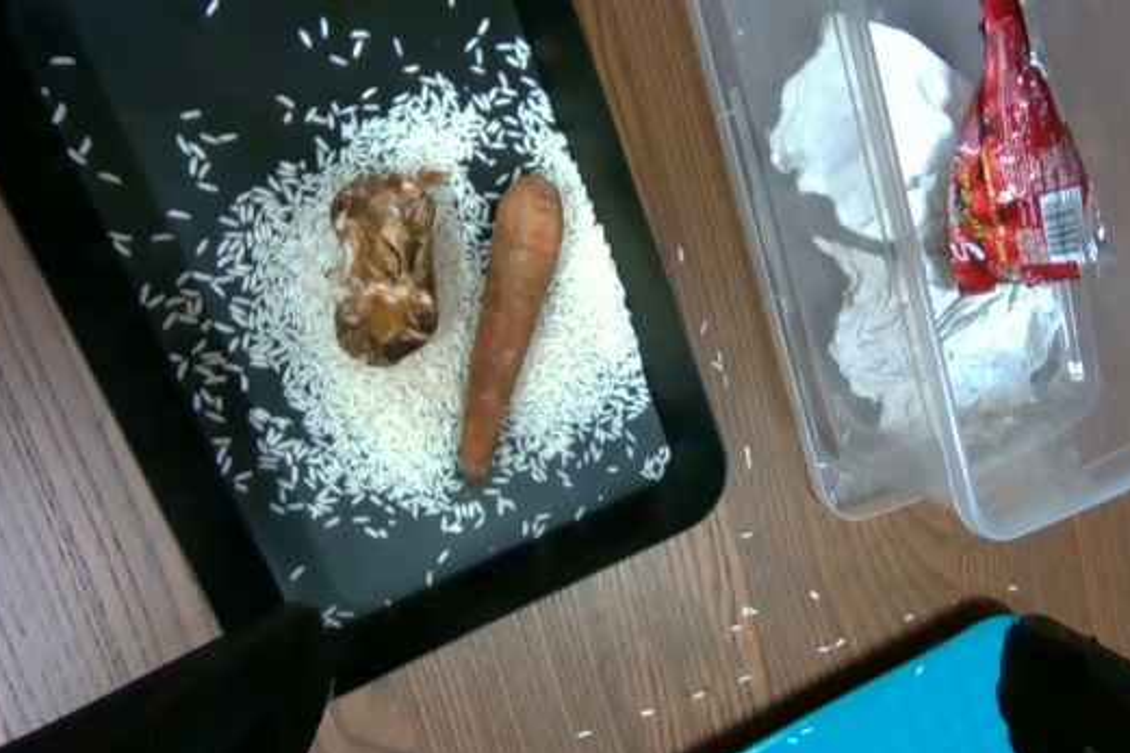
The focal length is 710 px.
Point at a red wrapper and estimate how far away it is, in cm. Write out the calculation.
Location: (1020, 183)
Opposite edges: (959, 147), (1074, 147)
Size in the image = 1074 − 959 = 115 px
Physical size ≈ 4.9 cm
Distance = focal length × physical size / size in the image = 710 × 4.9 / 115 = 30.3 cm
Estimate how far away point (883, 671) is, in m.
0.371
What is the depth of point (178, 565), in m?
0.257
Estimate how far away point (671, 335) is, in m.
0.286
